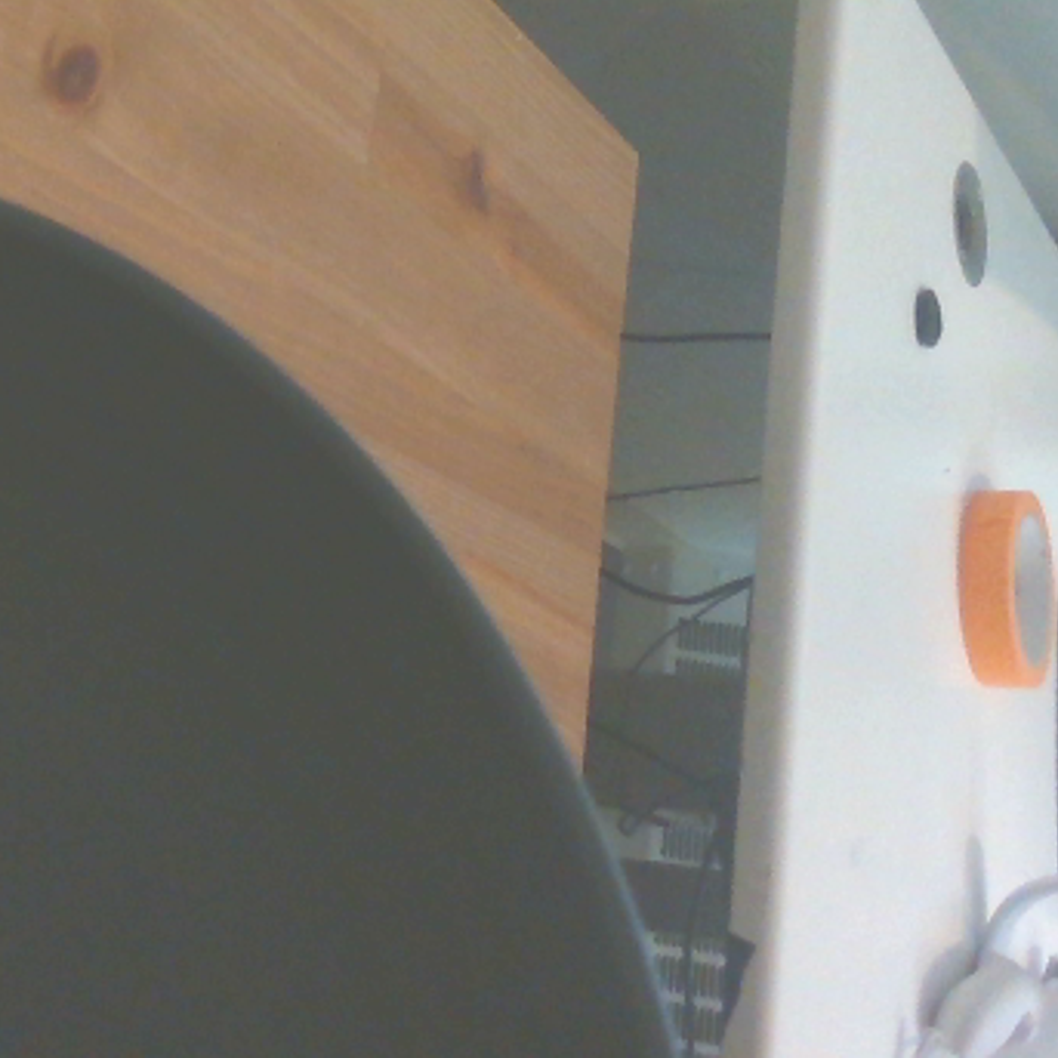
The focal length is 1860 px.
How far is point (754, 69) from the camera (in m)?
1.180
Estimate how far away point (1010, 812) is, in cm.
101.1
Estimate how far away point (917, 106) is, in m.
0.939
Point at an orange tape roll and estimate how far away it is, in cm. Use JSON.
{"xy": [1004, 532], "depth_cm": 95.4}
